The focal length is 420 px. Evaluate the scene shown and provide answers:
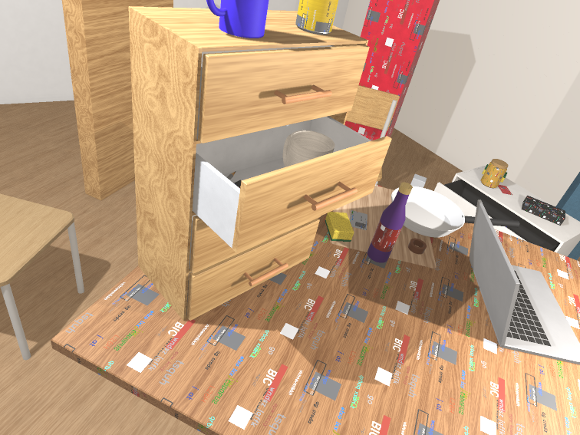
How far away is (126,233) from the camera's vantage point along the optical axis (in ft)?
7.883

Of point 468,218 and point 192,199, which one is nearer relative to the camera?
point 192,199

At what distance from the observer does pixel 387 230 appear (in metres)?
1.061

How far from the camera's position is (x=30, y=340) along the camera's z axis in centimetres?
177.7

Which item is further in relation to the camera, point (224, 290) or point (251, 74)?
point (224, 290)

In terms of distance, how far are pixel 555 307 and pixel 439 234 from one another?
0.352 m

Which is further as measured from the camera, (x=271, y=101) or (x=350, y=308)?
(x=350, y=308)

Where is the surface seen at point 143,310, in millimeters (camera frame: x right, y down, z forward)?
(-302, 191, 861)

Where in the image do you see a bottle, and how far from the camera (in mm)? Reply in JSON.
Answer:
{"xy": [390, 225], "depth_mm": 1051}

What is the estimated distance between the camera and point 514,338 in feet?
3.192

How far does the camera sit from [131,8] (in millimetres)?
630

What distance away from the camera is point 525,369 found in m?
0.921

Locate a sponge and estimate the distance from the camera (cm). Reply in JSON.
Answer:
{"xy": [339, 226], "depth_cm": 115.9}

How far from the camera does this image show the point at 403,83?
269.2 cm

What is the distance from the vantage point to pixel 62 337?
2.556 ft

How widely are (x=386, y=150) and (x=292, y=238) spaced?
30.0cm

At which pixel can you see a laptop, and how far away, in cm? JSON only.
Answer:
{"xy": [532, 304], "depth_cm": 108.3}

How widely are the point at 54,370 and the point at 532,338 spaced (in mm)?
1711

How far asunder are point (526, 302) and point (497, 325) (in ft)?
0.580

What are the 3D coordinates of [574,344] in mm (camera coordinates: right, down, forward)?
(686, 307, 993)
